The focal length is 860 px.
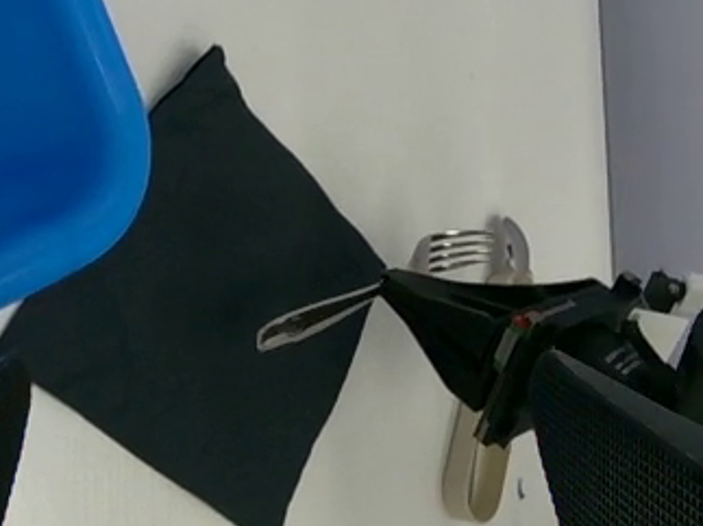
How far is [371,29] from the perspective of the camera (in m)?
0.578

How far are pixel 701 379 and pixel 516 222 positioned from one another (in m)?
0.366

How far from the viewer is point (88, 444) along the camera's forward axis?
38.6 centimetres

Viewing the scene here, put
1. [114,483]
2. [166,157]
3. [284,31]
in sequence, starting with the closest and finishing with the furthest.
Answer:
1. [114,483]
2. [166,157]
3. [284,31]

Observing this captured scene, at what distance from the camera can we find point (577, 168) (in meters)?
0.808

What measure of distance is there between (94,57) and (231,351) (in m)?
0.225

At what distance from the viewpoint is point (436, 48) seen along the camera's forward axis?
638mm

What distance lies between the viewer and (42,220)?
25.3cm

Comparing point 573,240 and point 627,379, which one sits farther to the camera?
point 573,240

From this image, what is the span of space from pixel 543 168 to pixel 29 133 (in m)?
0.549

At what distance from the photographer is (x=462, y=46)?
0.669 metres

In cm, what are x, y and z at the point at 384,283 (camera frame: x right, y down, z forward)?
(1.7, 1.1, 46.7)

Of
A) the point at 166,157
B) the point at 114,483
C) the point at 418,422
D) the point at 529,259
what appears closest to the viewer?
the point at 114,483

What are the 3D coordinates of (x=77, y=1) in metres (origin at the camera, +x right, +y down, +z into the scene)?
(-0.085, -0.081, 0.258)

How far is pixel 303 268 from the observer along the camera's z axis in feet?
1.658

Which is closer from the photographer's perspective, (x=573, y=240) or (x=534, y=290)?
(x=534, y=290)

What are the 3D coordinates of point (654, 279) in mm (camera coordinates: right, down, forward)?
(176, 10, 511)

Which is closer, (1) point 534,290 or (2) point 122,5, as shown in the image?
(2) point 122,5

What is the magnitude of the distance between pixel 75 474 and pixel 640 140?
0.748 m

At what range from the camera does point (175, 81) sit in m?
0.444

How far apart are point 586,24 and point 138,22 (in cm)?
55.4

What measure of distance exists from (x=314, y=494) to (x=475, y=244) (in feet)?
0.652

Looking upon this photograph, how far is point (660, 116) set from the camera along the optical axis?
36.62 inches
